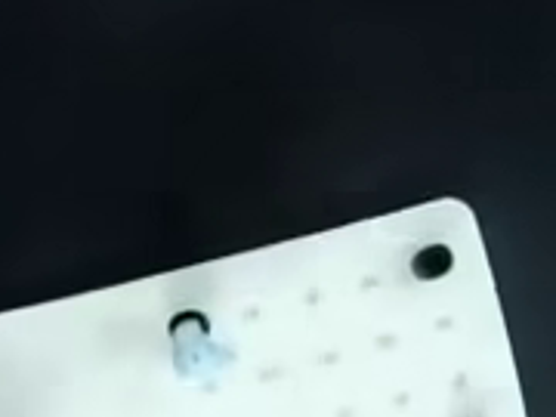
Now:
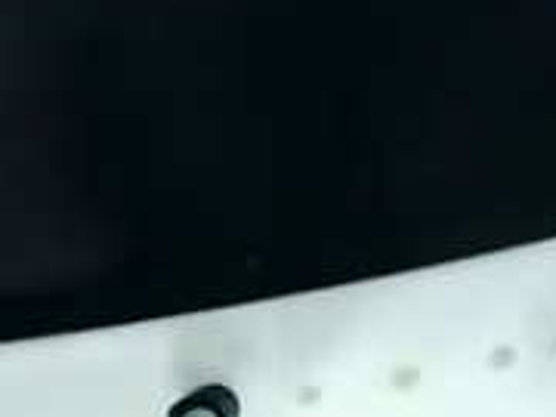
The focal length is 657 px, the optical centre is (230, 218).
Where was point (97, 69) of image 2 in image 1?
[103, 120]
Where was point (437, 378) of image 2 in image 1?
[331, 297]
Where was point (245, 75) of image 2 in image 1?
[201, 122]
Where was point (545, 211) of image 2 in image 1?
[389, 194]
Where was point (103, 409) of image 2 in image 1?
[115, 338]
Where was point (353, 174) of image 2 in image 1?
[270, 179]
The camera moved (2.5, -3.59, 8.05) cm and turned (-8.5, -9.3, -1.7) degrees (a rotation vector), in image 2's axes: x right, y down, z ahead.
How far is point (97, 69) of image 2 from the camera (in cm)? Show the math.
Same point in image 1: (103, 120)
Lens distortion: small
With the camera's turn undone = (103, 120) rotated by (8.5, 9.3, 1.7) degrees = (213, 18)
Shift in x = 213 - 97 = 116 px
Pixels from centre = 213 - 230 = -17 px
Depth = (focal length * move right - pixels from centre * move ahead) / shift = (657 * 2.5 - (-17) * 8.05) / 116 = (1642.5 - (-136.85)) / 116 = 1779.35 / 116 = 15.3 cm
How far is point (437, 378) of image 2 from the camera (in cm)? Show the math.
Same point in image 1: (331, 297)
Lens distortion: too large to triangulate
Estimated depth ≈ 12.4 cm
